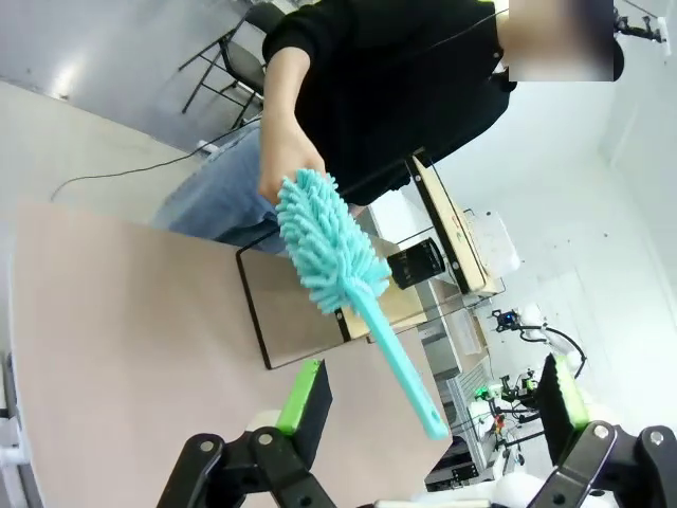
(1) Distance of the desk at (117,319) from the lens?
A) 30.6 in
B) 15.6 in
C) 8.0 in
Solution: B
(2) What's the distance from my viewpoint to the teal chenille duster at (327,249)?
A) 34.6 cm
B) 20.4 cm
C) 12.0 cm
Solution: A
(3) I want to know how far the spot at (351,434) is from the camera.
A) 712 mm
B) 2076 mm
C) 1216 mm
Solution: A
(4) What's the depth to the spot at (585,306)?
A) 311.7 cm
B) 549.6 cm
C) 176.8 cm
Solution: A
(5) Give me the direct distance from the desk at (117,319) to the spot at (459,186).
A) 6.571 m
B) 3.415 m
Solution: B
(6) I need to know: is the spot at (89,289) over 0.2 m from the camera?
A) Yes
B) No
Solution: A
